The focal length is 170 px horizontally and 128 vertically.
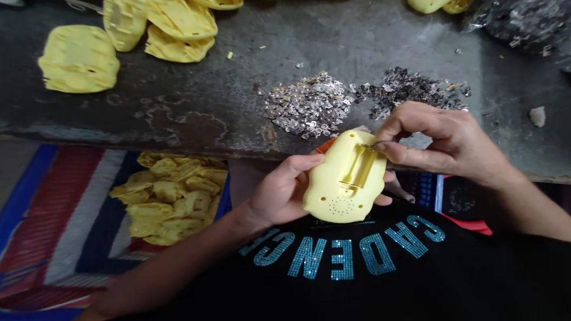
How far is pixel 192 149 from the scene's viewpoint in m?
0.296

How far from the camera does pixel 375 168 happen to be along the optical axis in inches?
5.81

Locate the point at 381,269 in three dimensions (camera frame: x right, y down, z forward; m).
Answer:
(0.073, 0.116, 0.123)

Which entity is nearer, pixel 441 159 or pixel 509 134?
pixel 441 159

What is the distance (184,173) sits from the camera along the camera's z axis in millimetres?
845

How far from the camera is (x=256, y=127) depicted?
274 millimetres

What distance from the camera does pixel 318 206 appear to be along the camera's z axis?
150mm

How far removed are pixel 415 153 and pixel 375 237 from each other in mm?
108

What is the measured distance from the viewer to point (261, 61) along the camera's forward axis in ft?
0.925

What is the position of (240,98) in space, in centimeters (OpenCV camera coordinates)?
(-5.9, -12.0, 28.3)

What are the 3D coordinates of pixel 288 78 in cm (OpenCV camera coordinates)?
(0.5, -16.4, 26.8)

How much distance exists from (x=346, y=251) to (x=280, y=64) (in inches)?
13.00

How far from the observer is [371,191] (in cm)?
14.9

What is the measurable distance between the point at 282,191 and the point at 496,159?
0.190 metres

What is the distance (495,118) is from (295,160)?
13.62 inches

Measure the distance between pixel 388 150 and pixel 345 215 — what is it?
0.280 feet

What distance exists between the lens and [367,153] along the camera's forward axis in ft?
0.525

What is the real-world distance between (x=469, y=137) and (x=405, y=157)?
0.050m

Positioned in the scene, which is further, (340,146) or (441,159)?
(340,146)

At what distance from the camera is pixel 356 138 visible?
0.151 m
